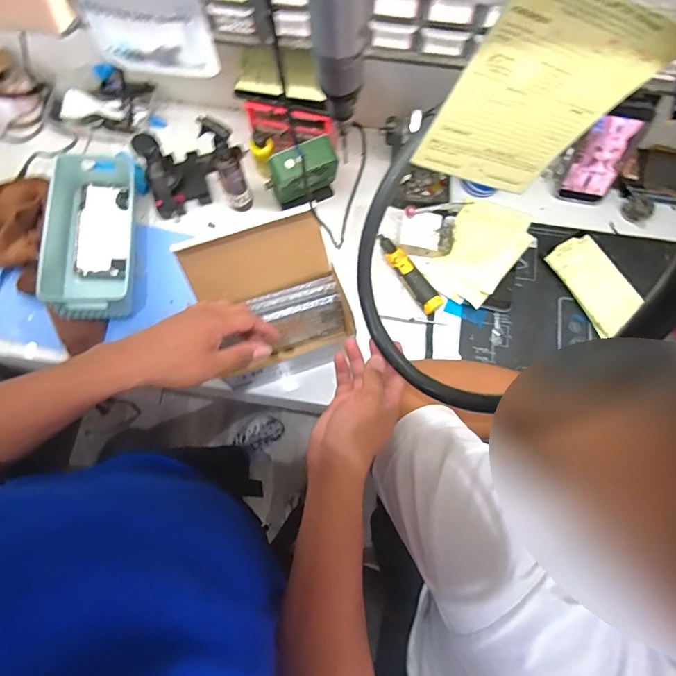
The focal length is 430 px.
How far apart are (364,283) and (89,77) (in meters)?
0.635

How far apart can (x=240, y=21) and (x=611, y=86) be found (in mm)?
389

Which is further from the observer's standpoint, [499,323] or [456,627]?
[499,323]

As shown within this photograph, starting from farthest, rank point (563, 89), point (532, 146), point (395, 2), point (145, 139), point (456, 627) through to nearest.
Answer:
point (145, 139), point (395, 2), point (456, 627), point (532, 146), point (563, 89)

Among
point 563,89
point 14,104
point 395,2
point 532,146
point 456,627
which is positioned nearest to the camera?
point 563,89

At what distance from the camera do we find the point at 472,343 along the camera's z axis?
2.056 ft

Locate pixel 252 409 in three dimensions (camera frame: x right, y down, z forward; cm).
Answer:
(-27.0, 22.6, 135.8)

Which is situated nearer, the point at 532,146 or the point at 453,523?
the point at 532,146

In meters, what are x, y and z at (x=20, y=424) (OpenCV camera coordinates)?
(-0.270, 0.073, 0.366)

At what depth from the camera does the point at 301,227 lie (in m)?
0.523

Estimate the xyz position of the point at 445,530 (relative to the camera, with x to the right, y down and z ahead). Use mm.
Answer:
(94, 168, 377)

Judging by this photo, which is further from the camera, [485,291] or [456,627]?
[485,291]

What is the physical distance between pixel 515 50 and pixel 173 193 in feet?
1.798

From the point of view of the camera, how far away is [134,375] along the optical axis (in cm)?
40.2

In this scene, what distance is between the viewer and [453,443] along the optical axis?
0.427 meters

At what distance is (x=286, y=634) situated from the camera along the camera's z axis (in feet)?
1.138

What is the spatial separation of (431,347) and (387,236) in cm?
18.7

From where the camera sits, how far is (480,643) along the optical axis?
33.8 cm

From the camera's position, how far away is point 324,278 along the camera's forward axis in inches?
22.06

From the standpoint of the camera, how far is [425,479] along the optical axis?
41.2 cm

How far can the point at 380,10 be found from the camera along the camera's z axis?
43.5 centimetres

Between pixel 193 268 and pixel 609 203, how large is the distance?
2.077 feet

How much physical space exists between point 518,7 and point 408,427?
0.353 meters
